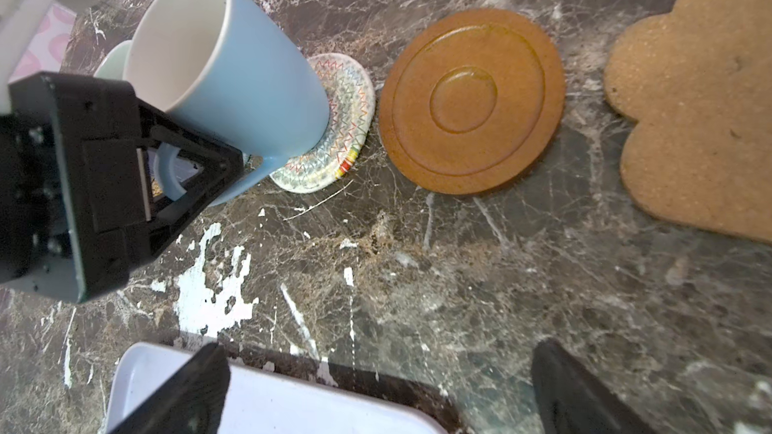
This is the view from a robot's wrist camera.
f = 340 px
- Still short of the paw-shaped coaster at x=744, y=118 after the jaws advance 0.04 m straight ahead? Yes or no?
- Yes.
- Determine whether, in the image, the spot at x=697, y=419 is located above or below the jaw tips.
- Below.
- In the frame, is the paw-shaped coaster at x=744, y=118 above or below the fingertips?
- Above.
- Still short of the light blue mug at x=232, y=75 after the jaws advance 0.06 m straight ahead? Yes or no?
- Yes.
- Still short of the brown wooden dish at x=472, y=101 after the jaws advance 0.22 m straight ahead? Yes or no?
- No.
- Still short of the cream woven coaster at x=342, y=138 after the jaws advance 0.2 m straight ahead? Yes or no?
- No.
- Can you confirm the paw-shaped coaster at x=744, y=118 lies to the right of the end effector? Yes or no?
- Yes.
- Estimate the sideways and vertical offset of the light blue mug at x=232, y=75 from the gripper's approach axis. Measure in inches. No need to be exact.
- 3 in to the left and 2 in up.
